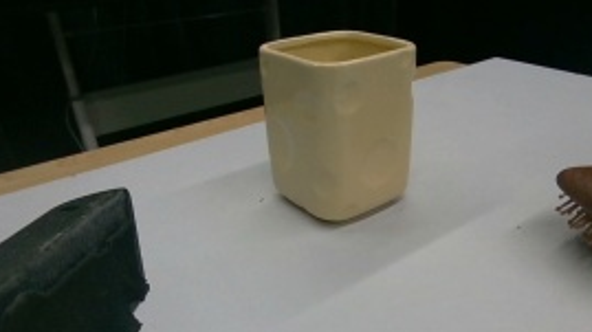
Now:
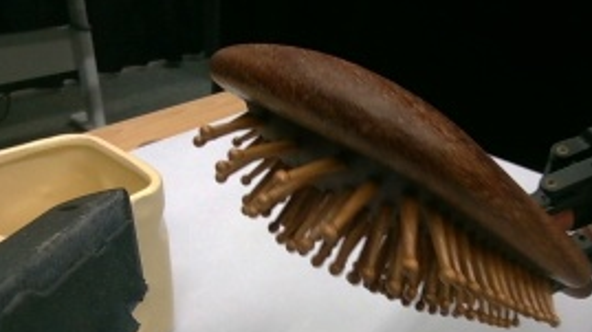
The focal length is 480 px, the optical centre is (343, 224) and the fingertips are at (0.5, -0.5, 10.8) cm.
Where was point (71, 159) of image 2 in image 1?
[346, 44]
